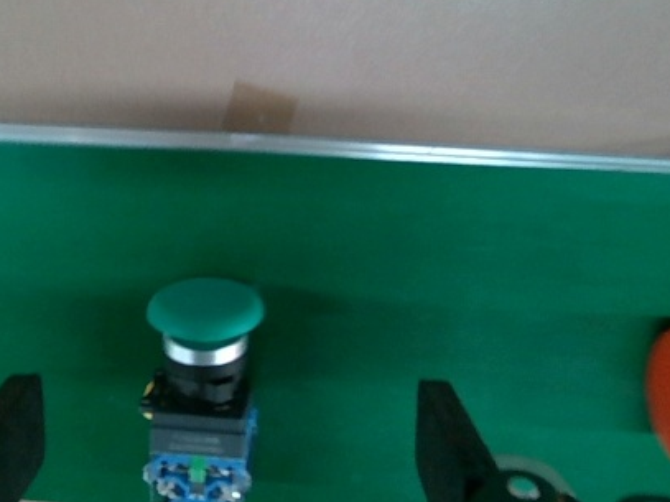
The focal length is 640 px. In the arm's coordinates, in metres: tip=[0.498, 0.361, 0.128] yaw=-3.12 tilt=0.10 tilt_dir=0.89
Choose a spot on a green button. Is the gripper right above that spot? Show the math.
Green button: pixel (195, 310)
Going straight down, the gripper lands at: (253, 314)
Error right in the picture ≈ -0.020 m
Error up in the picture ≈ 0.001 m
Picture right, in the arm's axes = (cos(yaw), sin(yaw)) = (cos(-3.12), sin(-3.12)) = (-1.000, -0.022)
Picture up, in the arm's axes = (-sin(yaw), cos(yaw)) = (0.022, -1.000)
Move = error right * picture right + error up * picture up = -0.020 * (-1.000, -0.022) + 0.001 * (0.022, -1.000) = (0.020, -0.001) m
Target = tip + move = (0.498, 0.361) + (0.020, -0.001) = (0.518, 0.360) m
Distance to move = sqrt(0.020^2 + (-0.001)^2) = 0.02002 m
Lined up (within 0.02 m)? 0.02002 >= 0.02, so no
